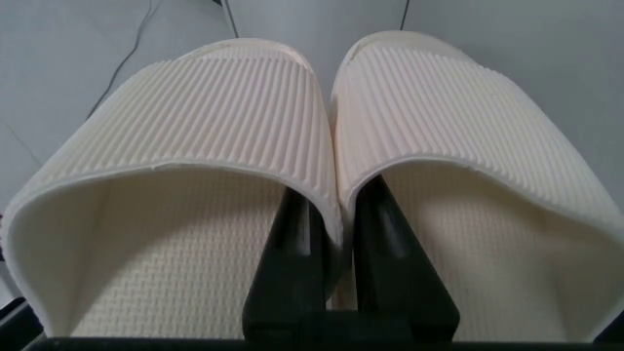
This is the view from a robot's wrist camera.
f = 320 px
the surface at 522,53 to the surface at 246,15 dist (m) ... 0.359
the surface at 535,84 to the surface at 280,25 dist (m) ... 0.301
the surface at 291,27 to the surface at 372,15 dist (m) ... 0.137
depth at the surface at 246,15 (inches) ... 17.8
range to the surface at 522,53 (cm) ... 22.7
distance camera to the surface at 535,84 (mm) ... 235
